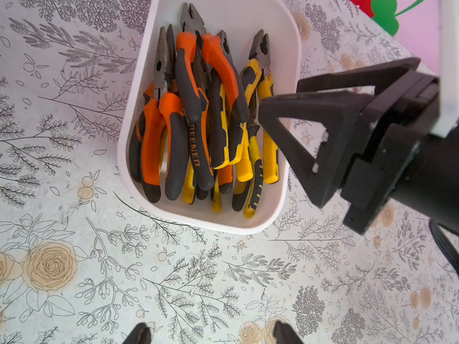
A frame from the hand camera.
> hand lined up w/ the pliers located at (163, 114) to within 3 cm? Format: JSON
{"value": false}
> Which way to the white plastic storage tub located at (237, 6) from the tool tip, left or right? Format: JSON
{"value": "right"}
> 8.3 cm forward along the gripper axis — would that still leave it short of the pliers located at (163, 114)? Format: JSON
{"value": true}
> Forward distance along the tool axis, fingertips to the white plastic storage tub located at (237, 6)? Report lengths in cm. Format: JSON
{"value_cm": 25.6}
